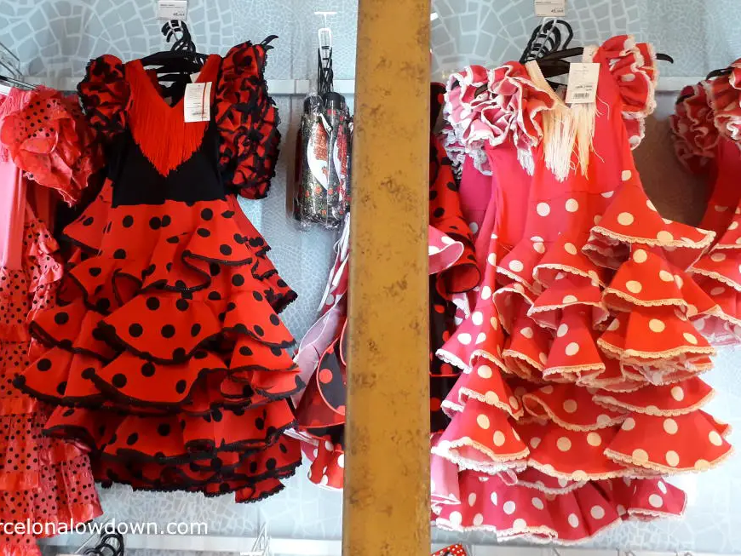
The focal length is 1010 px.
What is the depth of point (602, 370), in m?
1.665
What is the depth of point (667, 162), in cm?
209.7
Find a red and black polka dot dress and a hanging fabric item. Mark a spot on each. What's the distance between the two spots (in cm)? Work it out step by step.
Red and black polka dot dress: at (175, 295), depth ≈ 178.5 cm
Hanging fabric item: at (571, 316), depth ≈ 170.8 cm
Difference in the image plane ≈ 67.9 cm
Depth difference = 178.5 − 170.8 = 7.7 cm
Straight-line distance = √(difference in the image plane² + depth difference²) = √(67.9² + 7.7²) = 68.3 cm
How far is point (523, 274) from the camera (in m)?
1.782
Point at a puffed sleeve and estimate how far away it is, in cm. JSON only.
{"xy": [246, 123], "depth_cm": 187.6}
